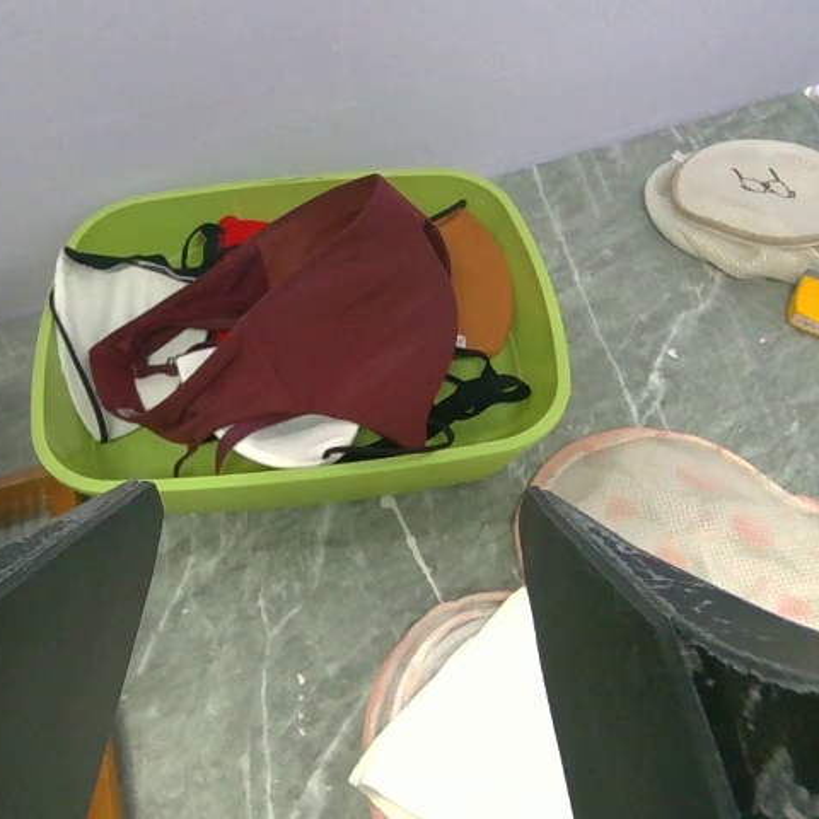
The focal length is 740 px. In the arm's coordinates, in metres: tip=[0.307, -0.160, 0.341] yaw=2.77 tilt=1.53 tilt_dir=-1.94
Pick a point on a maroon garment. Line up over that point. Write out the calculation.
Maroon garment: pixel (326, 294)
Where the gripper would land: (376, 784)
Error right in the picture ≈ -0.031 m
Error up in the picture ≈ 0.287 m
Picture right, in the arm's axes = (cos(yaw), sin(yaw)) = (cos(2.77), sin(2.77)) = (-0.932, 0.363)
Picture up, in the arm's axes = (-sin(yaw), cos(yaw)) = (-0.363, -0.932)
Move = error right × picture right + error up × picture up = -0.031 × (-0.932, 0.363) + 0.287 × (-0.363, -0.932) = (-0.075, -0.279) m
Goal = tip + move = (0.307, -0.160) + (-0.075, -0.279) = (0.232, -0.439) m
Distance to move = √((-0.075)² + (-0.279)²) = 0.289 m
Lined up to begin with (within 0.02 m)? 0.289 ≥ 0.02, so no
